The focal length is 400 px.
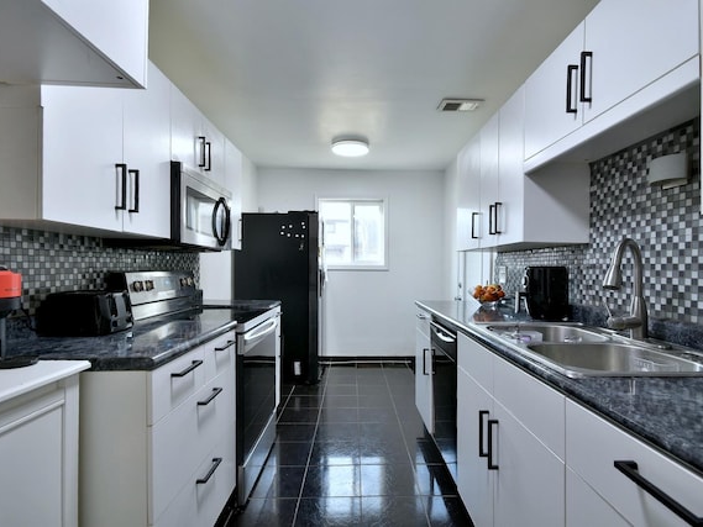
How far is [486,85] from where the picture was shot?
2612 millimetres

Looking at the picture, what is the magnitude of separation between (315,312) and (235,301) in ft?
4.03

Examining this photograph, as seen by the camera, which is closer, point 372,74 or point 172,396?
point 172,396

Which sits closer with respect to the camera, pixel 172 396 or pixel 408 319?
pixel 172 396

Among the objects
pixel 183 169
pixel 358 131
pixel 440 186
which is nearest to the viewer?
pixel 183 169

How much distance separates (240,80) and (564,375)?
250cm

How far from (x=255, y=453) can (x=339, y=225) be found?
130 inches

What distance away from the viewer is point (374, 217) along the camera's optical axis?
506 centimetres

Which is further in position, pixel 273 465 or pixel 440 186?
pixel 440 186

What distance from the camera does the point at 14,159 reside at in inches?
46.4

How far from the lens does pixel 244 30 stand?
203 centimetres

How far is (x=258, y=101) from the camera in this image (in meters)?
2.93

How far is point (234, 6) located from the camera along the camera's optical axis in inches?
72.8

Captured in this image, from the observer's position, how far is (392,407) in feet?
10.9

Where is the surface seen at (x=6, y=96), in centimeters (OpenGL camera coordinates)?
(-97, 47, -118)

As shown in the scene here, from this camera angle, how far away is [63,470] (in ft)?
3.46

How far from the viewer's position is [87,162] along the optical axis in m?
1.36

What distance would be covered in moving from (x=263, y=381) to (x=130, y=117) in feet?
4.87

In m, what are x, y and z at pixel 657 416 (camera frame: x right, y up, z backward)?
(0.54, -0.27, -0.69)

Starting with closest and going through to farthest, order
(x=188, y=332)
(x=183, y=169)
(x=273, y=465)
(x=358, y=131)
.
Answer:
(x=188, y=332), (x=183, y=169), (x=273, y=465), (x=358, y=131)

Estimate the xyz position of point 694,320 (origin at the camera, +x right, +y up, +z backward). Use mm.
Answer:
(1107, -183, -1260)

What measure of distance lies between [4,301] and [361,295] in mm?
3998

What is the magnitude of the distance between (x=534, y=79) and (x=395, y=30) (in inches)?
28.3
